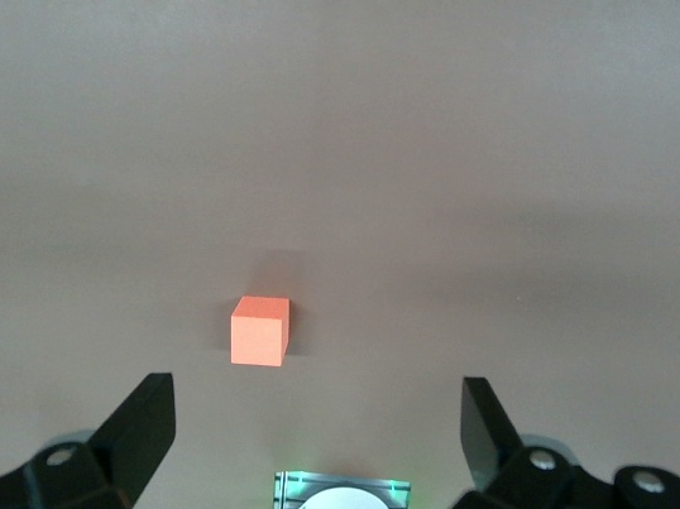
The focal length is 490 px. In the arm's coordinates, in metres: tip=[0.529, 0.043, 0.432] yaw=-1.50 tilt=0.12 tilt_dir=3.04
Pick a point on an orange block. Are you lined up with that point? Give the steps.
Orange block: at (259, 320)
Spot straight below the gripper: (349, 173)
Error right in the image ≈ -0.106 m
Error up in the image ≈ -0.165 m
Image right, in the arm's axes = (cos(yaw), sin(yaw)) = (cos(-1.50), sin(-1.50)) = (0.071, -0.997)
Image up, in the arm's axes = (-sin(yaw), cos(yaw)) = (0.997, 0.071)
Move = error right × image right + error up × image up = -0.106 × (0.071, -0.997) + (-0.165) × (0.997, 0.071) = (-0.172, 0.094) m
Goal = tip + move = (0.529, 0.043) + (-0.172, 0.094) = (0.357, 0.137) m
Distance to move = √((-0.172)² + 0.094²) = 0.196 m
Lined up (within 0.02 m)? 0.196 ≥ 0.02, so no
